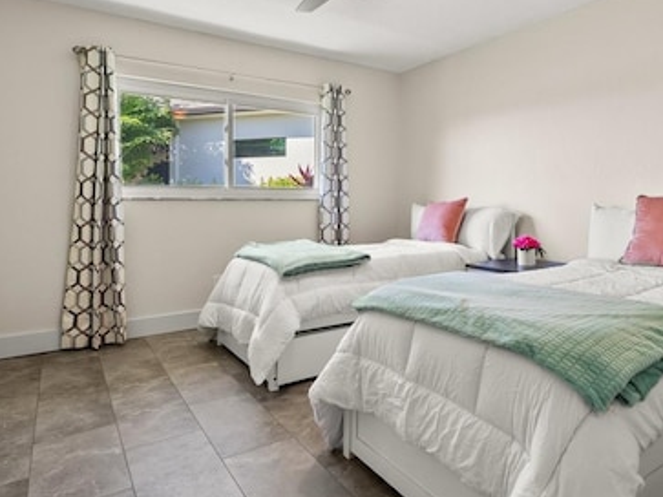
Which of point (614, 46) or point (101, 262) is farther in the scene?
point (101, 262)

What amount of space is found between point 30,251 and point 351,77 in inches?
120

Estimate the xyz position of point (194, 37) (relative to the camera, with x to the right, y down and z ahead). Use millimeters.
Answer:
(-1100, -1762, 3934)

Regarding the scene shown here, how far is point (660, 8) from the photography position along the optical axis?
2536 mm

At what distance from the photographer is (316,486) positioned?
1.86 m

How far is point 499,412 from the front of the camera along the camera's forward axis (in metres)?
1.27

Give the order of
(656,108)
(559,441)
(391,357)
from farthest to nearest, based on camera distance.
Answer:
(656,108) > (391,357) > (559,441)

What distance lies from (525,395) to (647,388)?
32 cm

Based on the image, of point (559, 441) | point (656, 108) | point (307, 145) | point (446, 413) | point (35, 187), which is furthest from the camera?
point (307, 145)

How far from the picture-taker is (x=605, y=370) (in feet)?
3.65

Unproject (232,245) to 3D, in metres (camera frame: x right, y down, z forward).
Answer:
(-0.81, -0.05, 4.26)

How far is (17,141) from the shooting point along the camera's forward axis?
11.6 feet

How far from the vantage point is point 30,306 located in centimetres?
364

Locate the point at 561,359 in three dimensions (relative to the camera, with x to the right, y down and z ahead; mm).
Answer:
(593, 280, 1152)

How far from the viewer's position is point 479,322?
1.43m

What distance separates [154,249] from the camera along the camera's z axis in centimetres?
397

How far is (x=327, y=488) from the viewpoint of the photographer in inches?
72.3

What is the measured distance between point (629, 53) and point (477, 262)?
1826 millimetres

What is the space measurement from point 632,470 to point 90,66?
154 inches

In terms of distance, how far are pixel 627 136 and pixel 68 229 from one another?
3956mm

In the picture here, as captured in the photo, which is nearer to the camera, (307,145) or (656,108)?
(656,108)

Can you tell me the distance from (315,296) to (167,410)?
92 centimetres

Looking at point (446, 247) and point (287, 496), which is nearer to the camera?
point (287, 496)
